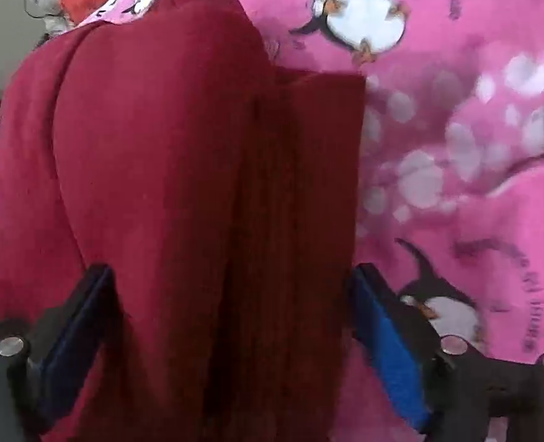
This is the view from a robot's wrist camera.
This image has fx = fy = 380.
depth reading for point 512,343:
10cm.
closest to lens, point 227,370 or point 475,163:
Point 227,370.
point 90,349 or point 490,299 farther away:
Point 490,299.
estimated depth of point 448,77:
12cm.
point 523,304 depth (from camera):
10cm.
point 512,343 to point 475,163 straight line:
6cm.
